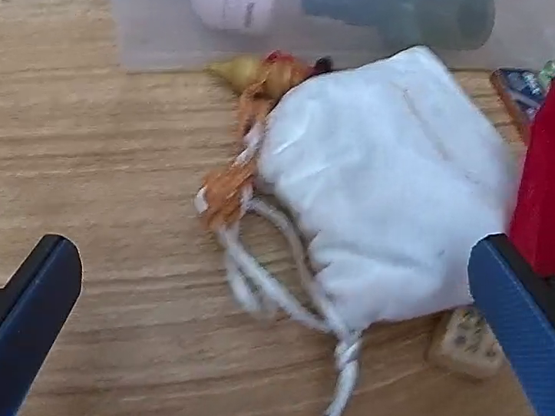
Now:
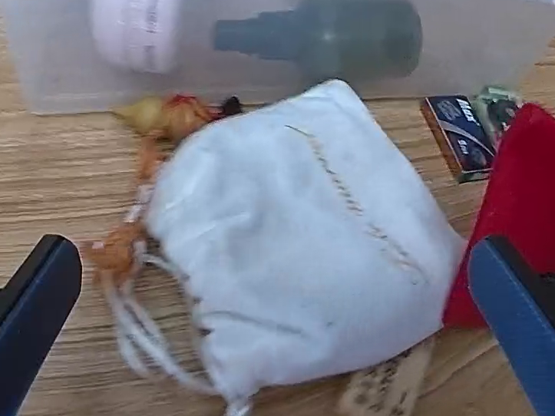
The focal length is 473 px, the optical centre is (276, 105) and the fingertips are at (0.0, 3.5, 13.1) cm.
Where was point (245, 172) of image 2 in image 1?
[350, 118]
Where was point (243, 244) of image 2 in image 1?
[355, 182]
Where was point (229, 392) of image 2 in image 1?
[341, 328]
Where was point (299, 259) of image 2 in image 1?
[408, 196]
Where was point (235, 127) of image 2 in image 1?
[335, 80]
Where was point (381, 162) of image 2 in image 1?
[467, 118]
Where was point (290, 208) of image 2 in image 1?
[395, 151]
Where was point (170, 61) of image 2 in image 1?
[266, 20]
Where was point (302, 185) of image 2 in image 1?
[403, 133]
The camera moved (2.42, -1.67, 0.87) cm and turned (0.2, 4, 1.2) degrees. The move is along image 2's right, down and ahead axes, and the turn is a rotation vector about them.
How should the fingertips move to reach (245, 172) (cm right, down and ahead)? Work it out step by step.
Match in image 1: (350, 118)
Lens distortion: small
With the camera's turn undone = (350, 118) rotated by (-0.2, -4, -1.2) degrees = (317, 118)
Parallax in x = 317 − 245 = 72 px
Pixels from centre = 317 − 276 = 41 px
Depth = (focal length × move right − pixels from centre × move ahead) / parallax = (473 × 2.42 − 41 × 0.87) / 72 = (1144.66 − 35.67) / 72 = 1108.99 / 72 = 15.4 cm
Right of the camera = (x − centre x) × depth / focal length = (245 − 276) × 15.4 / 473 = -1.0 cm
Down from the camera = (y − centre y) × depth / focal length = (172 − 105) × 15.4 / 473 = 2.2 cm
From the fingertips = (right, down, depth) − fingertips = (-1.0, 2.2, 15.4) − (0.0, 3.5, 13.1) = (-1.0, -1.3, 2.3) cm
Between the fingers? no
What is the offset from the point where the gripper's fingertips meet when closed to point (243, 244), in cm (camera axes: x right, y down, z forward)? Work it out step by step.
Match in image 1: (355, 182)
Lens distortion: small
With the camera's turn undone = (355, 182) rotated by (-0.2, -4, -1.2) degrees = (323, 182)
Parallax in x = 323 − 243 = 80 px
Pixels from centre = 323 − 276 = 47 px
Depth = (focal length × move right − pixels from centre × move ahead) / parallax = (473 × 2.42 − 47 × 0.87) / 80 = (1144.66 − 40.89) / 80 = 1103.77 / 80 = 13.8 cm
Right of the camera = (x − centre x) × depth / focal length = (243 − 276) × 13.8 / 473 = -1.0 cm
Down from the camera = (y − centre y) × depth / focal length = (244 − 105) × 13.8 / 473 = 4.1 cm
From the fingertips = (right, down, depth) − fingertips = (-1.0, 4.1, 13.8) − (0.0, 3.5, 13.1) = (-1.0, 0.6, 0.7) cm
Between the fingers? maybe
